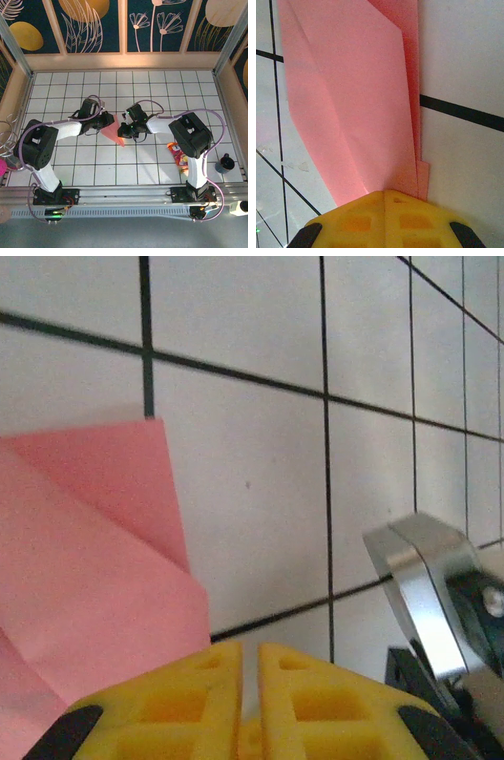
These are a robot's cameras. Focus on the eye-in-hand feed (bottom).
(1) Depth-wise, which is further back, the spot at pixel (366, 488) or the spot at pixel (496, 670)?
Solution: the spot at pixel (366, 488)
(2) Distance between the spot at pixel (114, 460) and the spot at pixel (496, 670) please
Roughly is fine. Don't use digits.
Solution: one hundred twenty-one millimetres
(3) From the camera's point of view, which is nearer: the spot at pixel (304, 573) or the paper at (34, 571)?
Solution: the paper at (34, 571)
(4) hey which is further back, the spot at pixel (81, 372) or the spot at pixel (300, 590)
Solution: the spot at pixel (300, 590)
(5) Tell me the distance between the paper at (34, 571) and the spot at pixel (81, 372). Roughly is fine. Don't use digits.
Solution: fifty-eight millimetres
